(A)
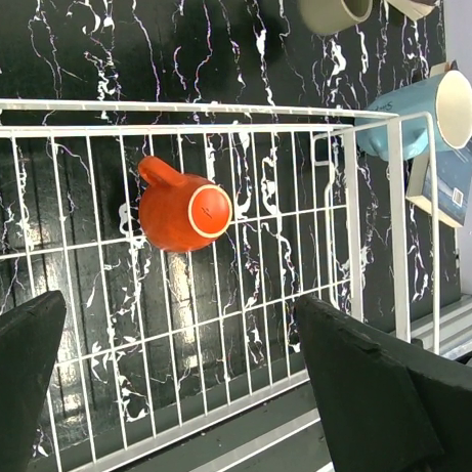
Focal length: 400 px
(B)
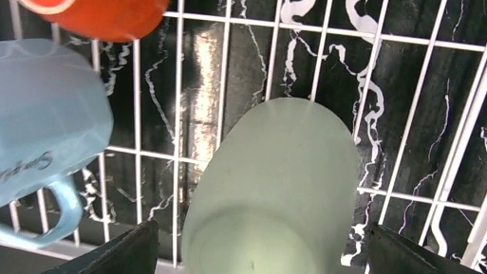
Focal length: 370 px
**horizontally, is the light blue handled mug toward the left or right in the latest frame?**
Left

